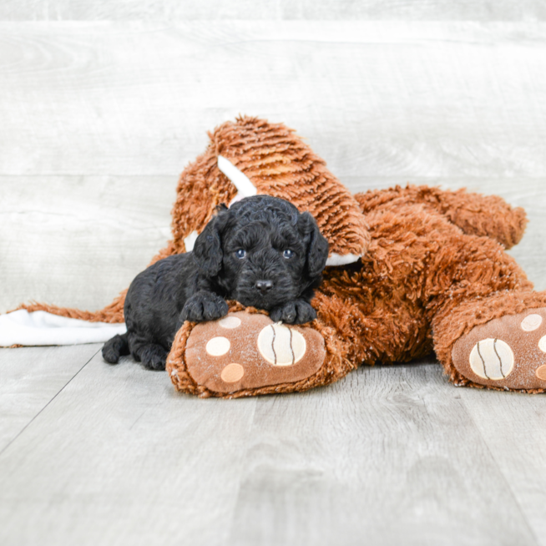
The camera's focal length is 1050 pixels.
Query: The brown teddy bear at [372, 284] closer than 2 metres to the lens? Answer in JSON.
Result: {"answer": true}
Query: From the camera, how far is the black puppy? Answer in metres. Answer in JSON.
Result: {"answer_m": 1.06}
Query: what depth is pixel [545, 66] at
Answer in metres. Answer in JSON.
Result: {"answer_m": 1.36}
